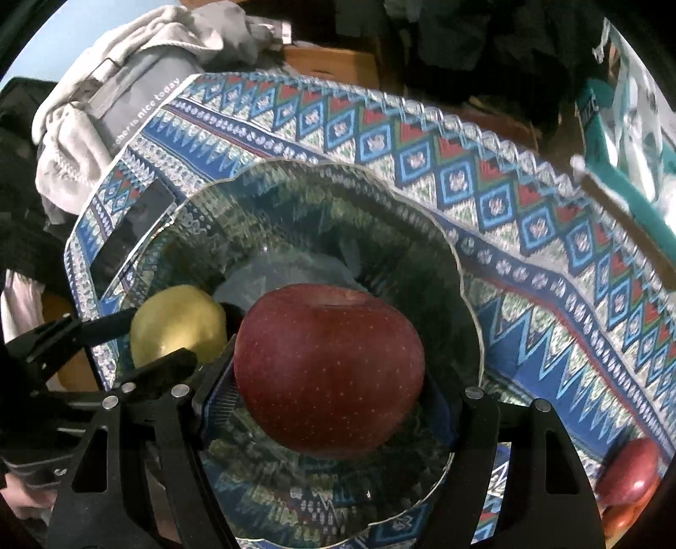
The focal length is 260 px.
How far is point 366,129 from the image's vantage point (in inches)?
7.63

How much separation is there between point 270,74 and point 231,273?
9.72 inches

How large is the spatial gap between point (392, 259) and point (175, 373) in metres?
0.149

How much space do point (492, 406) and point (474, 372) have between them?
29mm

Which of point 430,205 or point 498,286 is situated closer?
point 498,286

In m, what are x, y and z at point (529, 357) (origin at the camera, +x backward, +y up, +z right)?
(-0.106, -0.046, 0.112)

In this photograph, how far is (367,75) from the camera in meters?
0.513

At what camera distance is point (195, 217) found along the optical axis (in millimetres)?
192

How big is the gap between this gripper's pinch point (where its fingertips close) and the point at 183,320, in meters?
0.089

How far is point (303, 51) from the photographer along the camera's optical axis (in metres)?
0.546

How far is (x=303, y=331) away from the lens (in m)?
0.077

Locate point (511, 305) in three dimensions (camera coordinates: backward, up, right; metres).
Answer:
(-0.124, -0.019, 0.108)

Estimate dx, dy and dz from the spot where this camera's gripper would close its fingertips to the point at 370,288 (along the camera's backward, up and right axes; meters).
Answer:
(-0.042, 0.026, 0.028)

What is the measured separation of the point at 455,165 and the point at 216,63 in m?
0.622

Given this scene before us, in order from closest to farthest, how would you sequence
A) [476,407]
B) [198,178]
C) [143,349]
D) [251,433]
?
[476,407] < [143,349] < [251,433] < [198,178]

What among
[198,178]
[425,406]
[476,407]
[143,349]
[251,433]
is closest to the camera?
[476,407]

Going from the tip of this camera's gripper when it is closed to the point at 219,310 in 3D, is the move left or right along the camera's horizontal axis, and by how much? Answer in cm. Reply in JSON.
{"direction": "left", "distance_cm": 7.4}

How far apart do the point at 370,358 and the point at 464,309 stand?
5.6 centimetres

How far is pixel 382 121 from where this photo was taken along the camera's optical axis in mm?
190

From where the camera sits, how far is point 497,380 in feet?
0.363

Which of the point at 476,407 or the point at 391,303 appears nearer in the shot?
the point at 476,407

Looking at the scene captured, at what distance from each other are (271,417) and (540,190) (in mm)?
219

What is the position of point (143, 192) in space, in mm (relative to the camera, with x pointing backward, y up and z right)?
(-271, 107, -244)

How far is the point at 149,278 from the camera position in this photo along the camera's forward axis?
17.8 centimetres

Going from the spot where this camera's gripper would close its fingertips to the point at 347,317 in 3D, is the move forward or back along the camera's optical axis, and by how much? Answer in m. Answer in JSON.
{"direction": "back", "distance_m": 0.048}

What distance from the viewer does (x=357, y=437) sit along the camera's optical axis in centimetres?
7.3

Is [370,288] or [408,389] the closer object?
[408,389]
